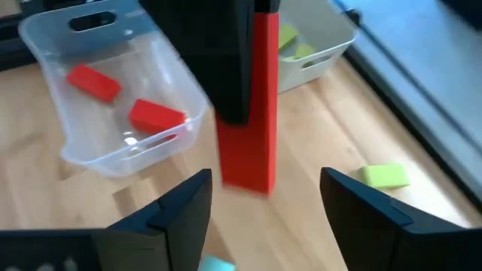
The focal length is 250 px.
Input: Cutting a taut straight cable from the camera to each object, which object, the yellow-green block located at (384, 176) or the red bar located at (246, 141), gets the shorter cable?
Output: The red bar.
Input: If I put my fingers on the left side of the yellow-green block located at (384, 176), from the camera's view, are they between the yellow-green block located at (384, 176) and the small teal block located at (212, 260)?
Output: Yes.
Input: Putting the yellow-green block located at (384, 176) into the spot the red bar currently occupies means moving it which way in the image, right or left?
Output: Left.
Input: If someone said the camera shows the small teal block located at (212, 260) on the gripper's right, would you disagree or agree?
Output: Disagree.
